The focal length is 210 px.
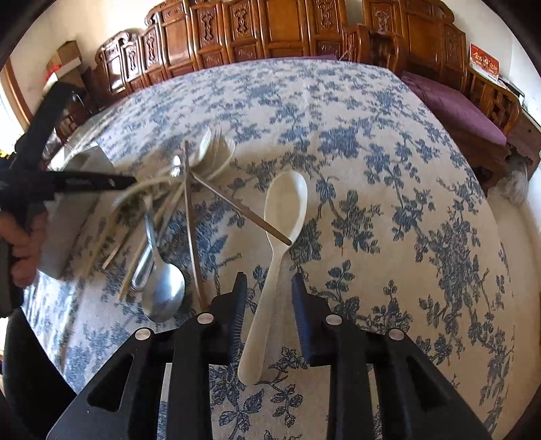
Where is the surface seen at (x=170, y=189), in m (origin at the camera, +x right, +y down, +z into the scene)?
(-0.107, -0.043, 0.205)

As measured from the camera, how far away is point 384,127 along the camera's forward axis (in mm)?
227

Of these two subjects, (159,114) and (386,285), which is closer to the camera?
(386,285)

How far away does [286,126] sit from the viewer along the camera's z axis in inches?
9.54

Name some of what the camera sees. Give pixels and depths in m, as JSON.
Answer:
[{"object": "blue floral tablecloth", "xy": [372, 169], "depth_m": 0.186}, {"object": "metal spoon", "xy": [162, 288], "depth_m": 0.138}]

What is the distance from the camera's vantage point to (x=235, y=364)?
11.2 cm

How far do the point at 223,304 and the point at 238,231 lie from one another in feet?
0.285

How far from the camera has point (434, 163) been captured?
18.2 centimetres

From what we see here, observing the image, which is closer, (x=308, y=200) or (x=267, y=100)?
(x=308, y=200)

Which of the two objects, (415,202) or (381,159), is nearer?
(415,202)

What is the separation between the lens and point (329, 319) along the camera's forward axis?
0.074 metres

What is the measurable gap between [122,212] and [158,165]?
0.079 metres

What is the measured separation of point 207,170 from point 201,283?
0.116 meters

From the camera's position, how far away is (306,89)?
31.0cm

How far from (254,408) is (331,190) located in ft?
0.589

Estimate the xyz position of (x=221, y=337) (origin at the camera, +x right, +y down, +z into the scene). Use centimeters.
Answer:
(-1.7, 4.0, 6.7)

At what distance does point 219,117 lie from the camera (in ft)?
0.933

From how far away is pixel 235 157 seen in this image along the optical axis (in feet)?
0.721
